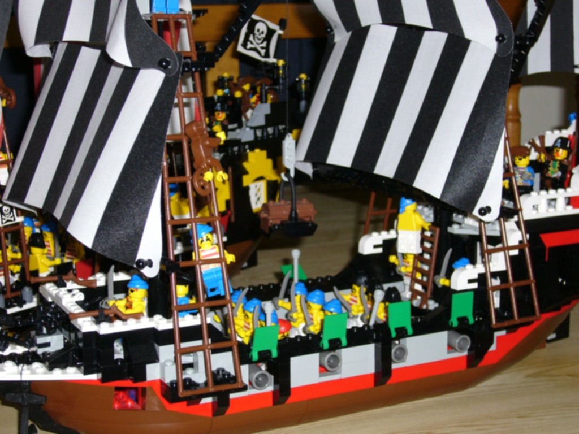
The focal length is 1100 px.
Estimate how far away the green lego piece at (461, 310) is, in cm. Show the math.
Opposite edges: (456, 293), (456, 326)
Real span ≈ 2.2 cm
Apparent span = 326 - 293 = 33 px
Distance from the camera = focal length × real span / apparent span = 1100 × 2.2 / 33 = 73.3 cm
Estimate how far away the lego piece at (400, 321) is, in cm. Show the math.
Opposite edges: (391, 302), (394, 337)
Real span ≈ 2.2 cm
Apparent span = √((394 - 391)² + (337 - 302)²) = 35 px
Distance from the camera = focal length × real span / apparent span = 1100 × 2.2 / 35 = 69.1 cm
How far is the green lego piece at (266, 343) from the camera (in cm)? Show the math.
Opposite edges: (272, 324), (272, 358)
Real span ≈ 2.0 cm
Apparent span = 358 - 324 = 34 px
Distance from the camera = focal length × real span / apparent span = 1100 × 2.0 / 34 = 64.7 cm
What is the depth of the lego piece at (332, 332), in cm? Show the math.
Opposite edges: (326, 315), (326, 349)
Real span ≈ 2.1 cm
Apparent span = 349 - 315 = 34 px
Distance from the camera = focal length × real span / apparent span = 1100 × 2.1 / 34 = 67.9 cm
